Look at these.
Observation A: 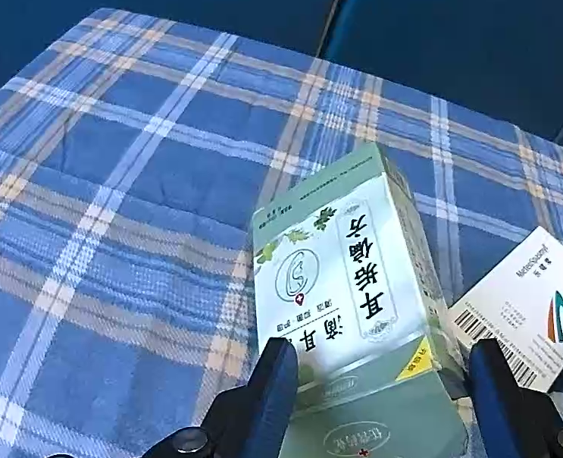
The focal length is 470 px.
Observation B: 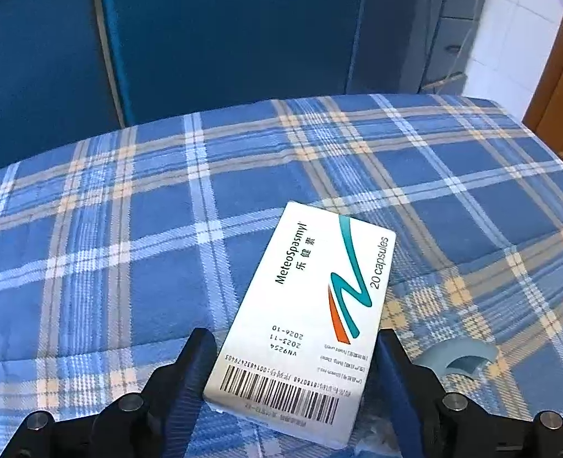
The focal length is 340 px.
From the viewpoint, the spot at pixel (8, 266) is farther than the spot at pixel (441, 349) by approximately 3.2 cm.
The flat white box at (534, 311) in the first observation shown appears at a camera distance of 16.5 cm.
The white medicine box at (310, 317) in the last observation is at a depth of 11.2 cm.
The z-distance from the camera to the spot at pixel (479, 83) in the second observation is 108.8 cm.
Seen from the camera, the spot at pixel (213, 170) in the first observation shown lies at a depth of 21.3 cm.
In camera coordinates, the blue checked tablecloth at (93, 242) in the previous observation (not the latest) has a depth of 17.4 cm.
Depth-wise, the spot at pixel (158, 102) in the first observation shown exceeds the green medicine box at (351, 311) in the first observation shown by 11.1 cm.
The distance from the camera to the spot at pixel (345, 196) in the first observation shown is 16.0 cm.
